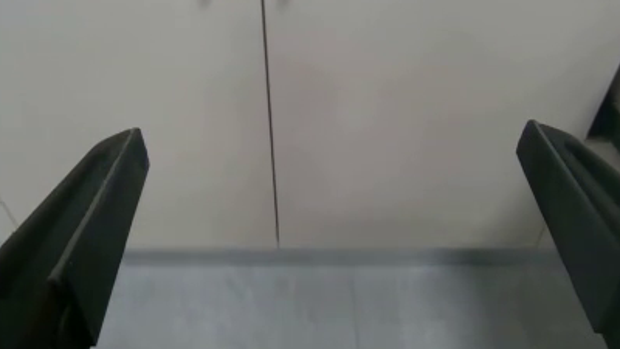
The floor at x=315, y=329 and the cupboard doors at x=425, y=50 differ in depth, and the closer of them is the cupboard doors.
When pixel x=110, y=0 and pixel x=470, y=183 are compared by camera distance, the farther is pixel x=470, y=183.
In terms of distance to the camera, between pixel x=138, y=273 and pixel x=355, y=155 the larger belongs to pixel x=138, y=273.
